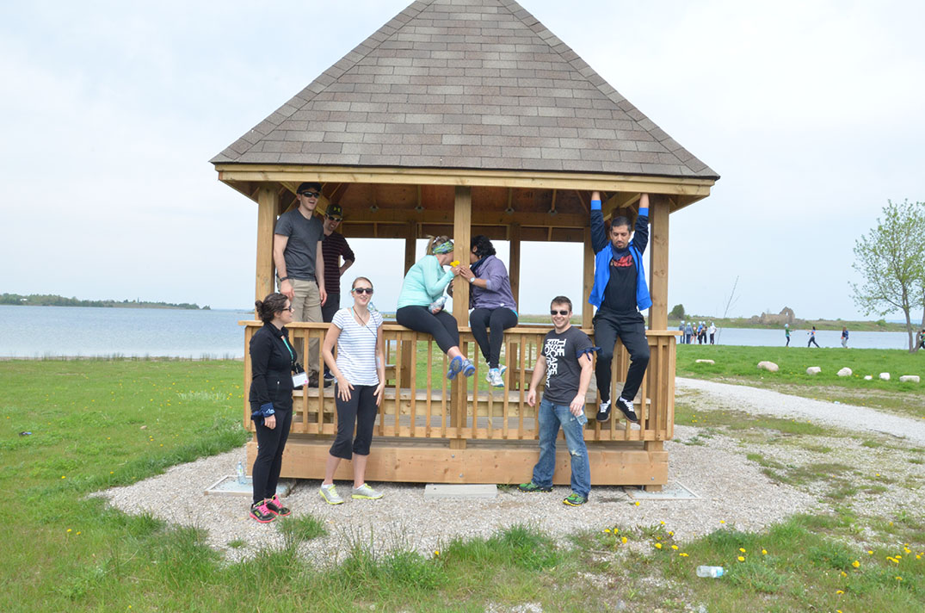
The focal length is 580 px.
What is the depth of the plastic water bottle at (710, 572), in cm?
389.1
